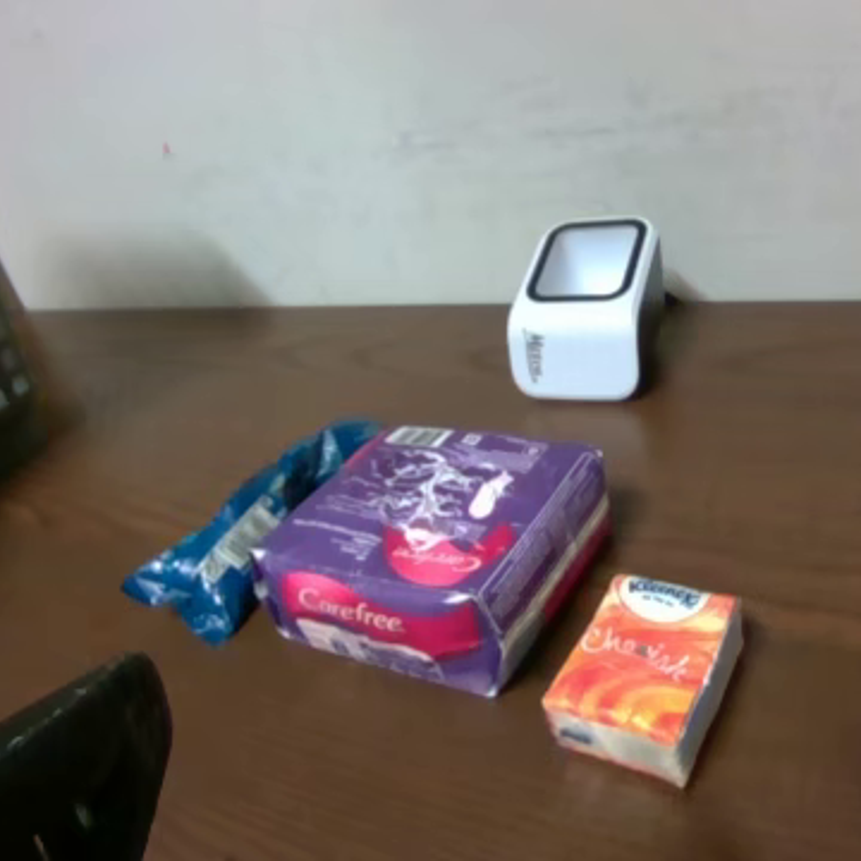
For a robot that picked up the barcode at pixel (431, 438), which way would it carry it to reach the blue packet, left or right in the frame?
Left
right or left: where does the orange box at pixel (632, 697) have to go to get to the barcode?
Left
Do you think the orange box at pixel (632, 697) is narrow enough for the gripper fingers if they open to 29 mm? Answer yes or no.
No
For moving the barcode to the blue packet, state the direction in the image: up or down.
Down
With respect to the picture, does the orange box at pixel (632, 697) head down or up to reach the barcode?
Up
